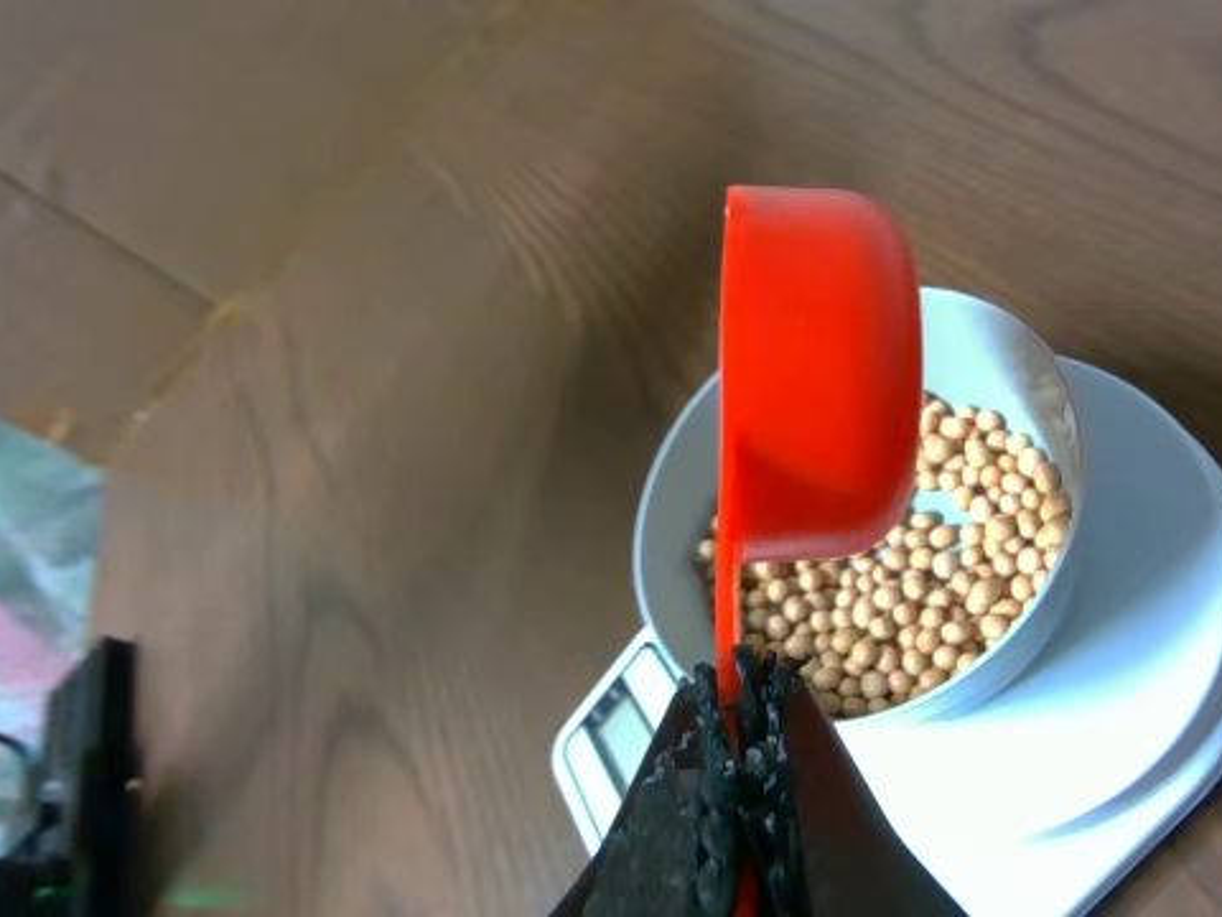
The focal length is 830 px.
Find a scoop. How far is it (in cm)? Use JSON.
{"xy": [821, 294], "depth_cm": 11.8}
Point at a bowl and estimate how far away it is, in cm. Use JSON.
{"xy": [986, 355], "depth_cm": 21.3}
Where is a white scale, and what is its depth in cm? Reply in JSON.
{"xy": [1037, 790], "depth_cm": 19.1}
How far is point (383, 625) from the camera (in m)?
0.428
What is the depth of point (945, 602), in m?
0.212
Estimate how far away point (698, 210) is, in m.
0.456
